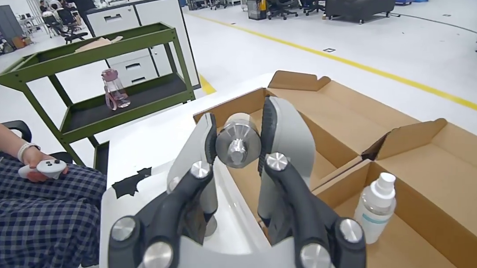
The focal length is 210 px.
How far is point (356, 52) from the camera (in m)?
2.41
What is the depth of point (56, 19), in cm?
496.4
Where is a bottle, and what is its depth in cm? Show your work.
Location: (376, 208)
Edge pixels: (359, 201), (393, 214)
Size in pixels = sqrt((393 - 359)**2 + (214 - 201)**2) = 36 px
Real size ~ 4.2 cm
Depth = focal length * real size / size in pixels = 210 * 4.2 / 36 = 24.5 cm
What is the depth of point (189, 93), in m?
1.15
